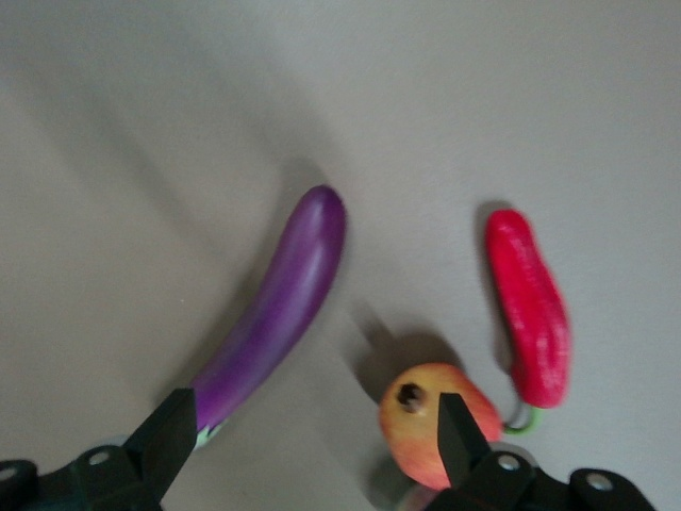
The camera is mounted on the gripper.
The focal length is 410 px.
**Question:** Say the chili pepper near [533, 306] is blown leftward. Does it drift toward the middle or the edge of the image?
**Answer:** the middle

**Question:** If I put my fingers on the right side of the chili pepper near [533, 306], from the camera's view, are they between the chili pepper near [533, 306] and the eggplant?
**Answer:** no

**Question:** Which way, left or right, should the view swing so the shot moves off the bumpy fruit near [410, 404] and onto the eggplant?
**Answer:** left

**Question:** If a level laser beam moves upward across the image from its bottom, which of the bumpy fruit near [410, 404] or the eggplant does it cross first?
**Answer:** the bumpy fruit

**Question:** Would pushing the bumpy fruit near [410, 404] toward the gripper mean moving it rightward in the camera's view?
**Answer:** no

